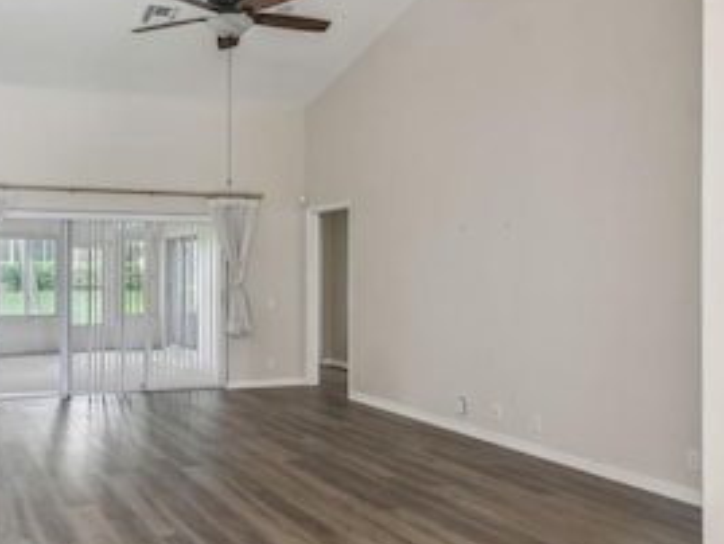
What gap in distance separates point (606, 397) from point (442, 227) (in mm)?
2053

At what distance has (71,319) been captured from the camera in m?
7.98

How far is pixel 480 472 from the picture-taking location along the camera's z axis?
222 inches

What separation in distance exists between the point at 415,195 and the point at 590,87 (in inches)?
79.8

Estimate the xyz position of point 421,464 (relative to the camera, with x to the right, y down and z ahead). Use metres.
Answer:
(0.36, 1.35, 5.82)

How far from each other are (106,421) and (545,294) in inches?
150

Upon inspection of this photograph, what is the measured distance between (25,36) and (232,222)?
9.95 feet

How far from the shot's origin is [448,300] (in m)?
7.00

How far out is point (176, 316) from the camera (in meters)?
8.98

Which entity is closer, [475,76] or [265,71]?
[475,76]

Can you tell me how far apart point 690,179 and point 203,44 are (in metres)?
4.38

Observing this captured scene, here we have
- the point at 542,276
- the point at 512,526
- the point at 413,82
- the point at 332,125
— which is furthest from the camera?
the point at 332,125

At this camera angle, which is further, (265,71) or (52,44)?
(265,71)

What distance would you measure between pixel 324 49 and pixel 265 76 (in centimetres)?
79

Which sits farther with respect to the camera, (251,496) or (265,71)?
(265,71)

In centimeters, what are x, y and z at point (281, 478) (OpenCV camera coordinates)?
(-56, 136, 531)

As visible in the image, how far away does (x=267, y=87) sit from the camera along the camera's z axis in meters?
8.62

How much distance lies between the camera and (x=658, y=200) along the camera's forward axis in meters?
5.32

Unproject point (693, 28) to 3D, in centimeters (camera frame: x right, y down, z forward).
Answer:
(182, -139, 509)

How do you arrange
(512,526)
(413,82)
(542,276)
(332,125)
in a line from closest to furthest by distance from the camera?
1. (512,526)
2. (542,276)
3. (413,82)
4. (332,125)

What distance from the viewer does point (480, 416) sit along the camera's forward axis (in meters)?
6.67

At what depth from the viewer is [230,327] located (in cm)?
874

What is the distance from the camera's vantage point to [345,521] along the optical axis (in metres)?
4.49
